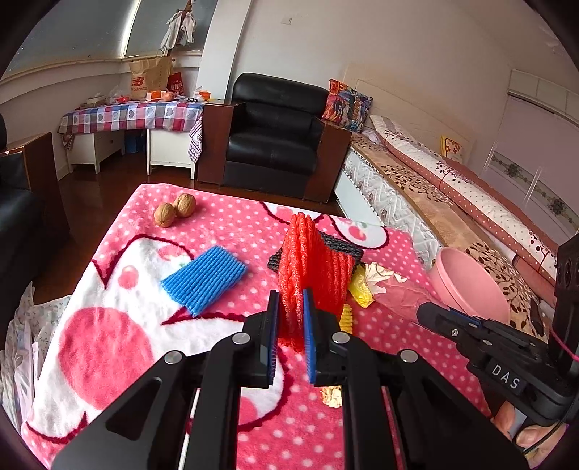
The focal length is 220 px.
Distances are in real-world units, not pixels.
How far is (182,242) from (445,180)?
104.6cm

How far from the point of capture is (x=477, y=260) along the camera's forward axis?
1.485 feet

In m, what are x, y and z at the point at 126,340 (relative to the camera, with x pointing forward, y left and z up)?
(0.149, 0.153, -0.095)

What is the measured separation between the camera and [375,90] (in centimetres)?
151.9

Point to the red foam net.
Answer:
(315, 267)

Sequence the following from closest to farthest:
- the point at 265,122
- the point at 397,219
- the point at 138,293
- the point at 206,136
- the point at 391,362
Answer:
1. the point at 391,362
2. the point at 138,293
3. the point at 397,219
4. the point at 206,136
5. the point at 265,122

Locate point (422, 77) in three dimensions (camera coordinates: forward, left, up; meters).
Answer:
(1.441, -1.283, 1.564)

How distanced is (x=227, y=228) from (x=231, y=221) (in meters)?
0.019

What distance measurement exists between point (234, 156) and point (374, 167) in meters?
0.793

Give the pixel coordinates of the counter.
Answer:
[109,344]

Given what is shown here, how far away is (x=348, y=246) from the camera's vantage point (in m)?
0.272

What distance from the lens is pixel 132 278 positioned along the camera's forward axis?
7.98 inches

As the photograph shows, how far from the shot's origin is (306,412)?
0.148m

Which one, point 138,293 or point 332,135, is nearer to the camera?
point 138,293

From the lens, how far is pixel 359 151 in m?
1.174

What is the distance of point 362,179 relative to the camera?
112.5 centimetres

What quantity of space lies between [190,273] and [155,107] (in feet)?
4.475

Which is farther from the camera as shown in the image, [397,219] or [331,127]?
[331,127]

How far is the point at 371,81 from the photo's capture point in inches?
58.57
